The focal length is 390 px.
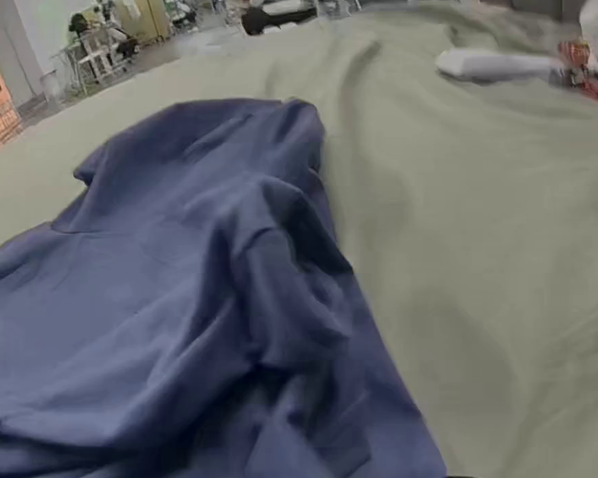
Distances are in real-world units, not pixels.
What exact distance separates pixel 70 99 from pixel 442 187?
6.094 m

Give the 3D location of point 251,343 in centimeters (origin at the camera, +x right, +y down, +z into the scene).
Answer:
(-1.6, 3.5, 12.8)

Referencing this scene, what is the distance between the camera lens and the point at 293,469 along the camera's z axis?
0.304 ft

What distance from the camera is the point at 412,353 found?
12.2cm

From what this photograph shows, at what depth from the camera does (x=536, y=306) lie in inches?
4.90

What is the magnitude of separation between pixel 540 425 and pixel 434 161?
0.527 ft

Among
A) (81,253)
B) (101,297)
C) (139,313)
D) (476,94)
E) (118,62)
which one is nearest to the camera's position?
(139,313)

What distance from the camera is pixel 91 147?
41.8 centimetres

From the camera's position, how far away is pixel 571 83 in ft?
0.955

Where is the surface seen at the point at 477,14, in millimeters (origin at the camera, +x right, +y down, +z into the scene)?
(284, -404, 560)

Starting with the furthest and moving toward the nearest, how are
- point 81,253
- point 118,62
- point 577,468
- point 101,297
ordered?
point 118,62 → point 81,253 → point 101,297 → point 577,468

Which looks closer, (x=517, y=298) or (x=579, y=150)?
(x=517, y=298)

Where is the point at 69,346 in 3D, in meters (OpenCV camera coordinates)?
(-0.112, 0.046, 0.163)

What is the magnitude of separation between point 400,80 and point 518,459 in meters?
0.327

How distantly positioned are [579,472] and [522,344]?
4.9 centimetres

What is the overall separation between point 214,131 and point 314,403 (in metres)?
0.216

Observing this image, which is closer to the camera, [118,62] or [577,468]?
[577,468]

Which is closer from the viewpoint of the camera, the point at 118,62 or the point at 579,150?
the point at 579,150

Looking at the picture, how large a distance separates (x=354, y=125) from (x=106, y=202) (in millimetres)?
177

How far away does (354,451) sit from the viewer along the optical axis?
0.101 metres

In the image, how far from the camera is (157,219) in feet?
0.719

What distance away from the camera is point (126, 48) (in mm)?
5847

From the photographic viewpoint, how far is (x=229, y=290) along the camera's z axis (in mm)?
136
